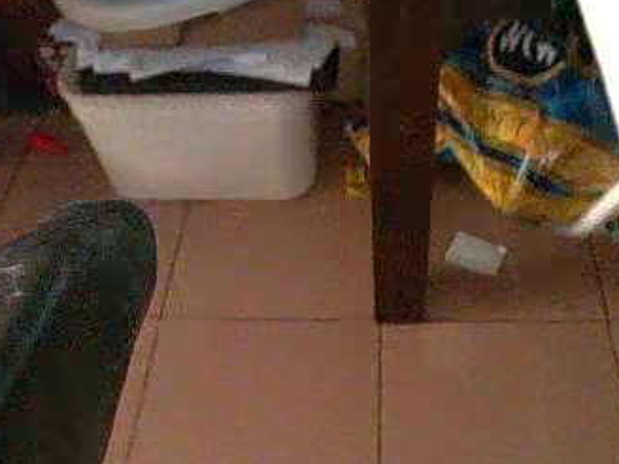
At what distance from the camera does the dark wooden post at pixel (397, 31) appear? Roughly is fine.
About 0.60 meters from the camera.
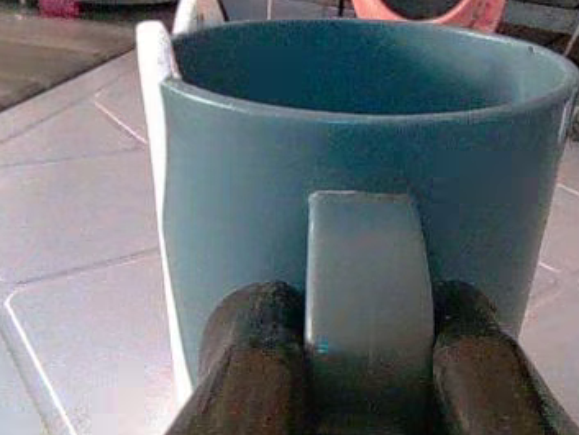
At what distance from the camera does the blue mug at pixel (368, 168) appear? Roughly is fine.
About 0.09 meters from the camera.
